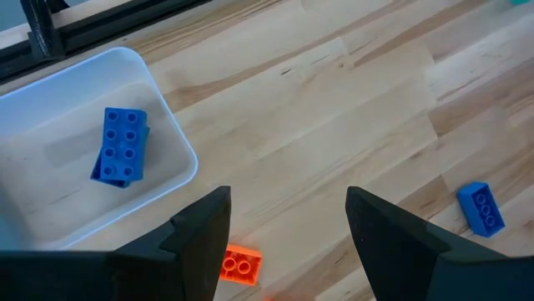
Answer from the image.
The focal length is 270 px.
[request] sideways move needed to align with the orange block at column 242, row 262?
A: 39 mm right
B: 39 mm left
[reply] B
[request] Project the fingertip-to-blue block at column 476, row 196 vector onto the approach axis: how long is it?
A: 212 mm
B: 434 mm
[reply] A
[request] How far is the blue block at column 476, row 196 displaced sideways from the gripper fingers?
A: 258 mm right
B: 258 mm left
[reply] A
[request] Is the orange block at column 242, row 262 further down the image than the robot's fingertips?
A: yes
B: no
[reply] A
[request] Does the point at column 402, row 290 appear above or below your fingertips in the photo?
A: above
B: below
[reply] B
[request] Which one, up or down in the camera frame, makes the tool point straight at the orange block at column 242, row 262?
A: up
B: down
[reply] B
